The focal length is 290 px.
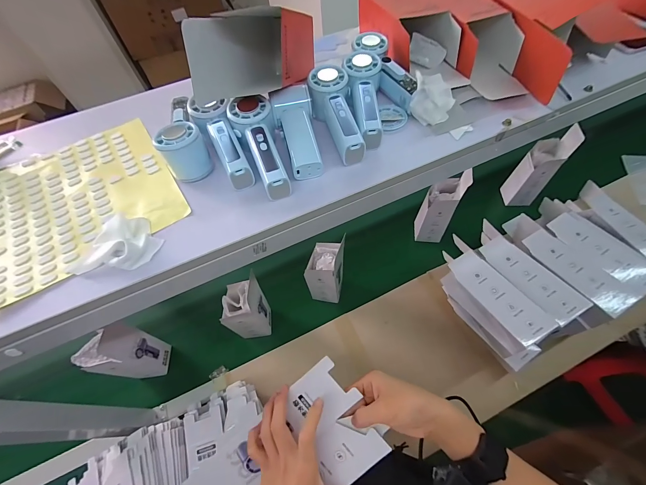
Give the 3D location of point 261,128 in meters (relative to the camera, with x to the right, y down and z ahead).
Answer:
(-0.081, -0.151, 0.380)

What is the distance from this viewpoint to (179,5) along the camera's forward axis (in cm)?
207.6

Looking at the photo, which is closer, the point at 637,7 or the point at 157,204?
the point at 157,204

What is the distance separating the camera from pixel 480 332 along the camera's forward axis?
0.64 metres

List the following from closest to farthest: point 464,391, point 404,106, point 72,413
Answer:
point 404,106 → point 72,413 → point 464,391

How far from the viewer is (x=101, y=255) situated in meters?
0.33

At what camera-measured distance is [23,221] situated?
15.05 inches

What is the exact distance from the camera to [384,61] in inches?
17.56

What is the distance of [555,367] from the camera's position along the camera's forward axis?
2.061 ft

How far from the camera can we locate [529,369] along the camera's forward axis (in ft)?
2.09

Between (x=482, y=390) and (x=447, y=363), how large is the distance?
8.7 cm

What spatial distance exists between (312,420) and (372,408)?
0.07 m

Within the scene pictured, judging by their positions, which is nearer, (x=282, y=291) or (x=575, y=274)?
(x=575, y=274)

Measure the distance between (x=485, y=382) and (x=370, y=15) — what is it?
2.614ft

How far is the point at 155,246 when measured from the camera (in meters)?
0.34

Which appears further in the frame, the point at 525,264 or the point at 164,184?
the point at 525,264

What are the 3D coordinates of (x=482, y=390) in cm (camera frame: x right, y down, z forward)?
(36.6, 34.0, 66.3)

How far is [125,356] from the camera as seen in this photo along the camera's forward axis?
594 mm

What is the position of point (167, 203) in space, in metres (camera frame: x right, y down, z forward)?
(-0.207, -0.052, 0.383)

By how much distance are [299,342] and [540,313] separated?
51.9 centimetres

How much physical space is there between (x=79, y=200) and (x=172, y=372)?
1.787ft

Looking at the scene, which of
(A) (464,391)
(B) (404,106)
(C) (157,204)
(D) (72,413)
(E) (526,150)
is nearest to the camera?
(C) (157,204)

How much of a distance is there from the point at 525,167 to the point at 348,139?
27.77 inches
